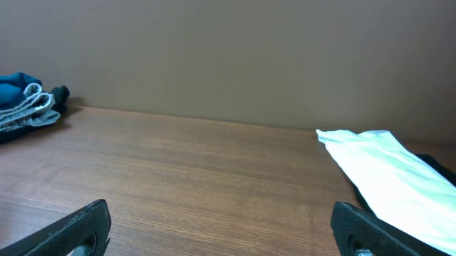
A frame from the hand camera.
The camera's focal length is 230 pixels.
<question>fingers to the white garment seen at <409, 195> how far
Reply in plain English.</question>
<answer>approx 40.6 centimeters</answer>
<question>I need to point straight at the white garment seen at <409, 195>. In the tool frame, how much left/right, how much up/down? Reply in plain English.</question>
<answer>Go 29.2 centimeters to the right and 17.9 centimeters down.</answer>
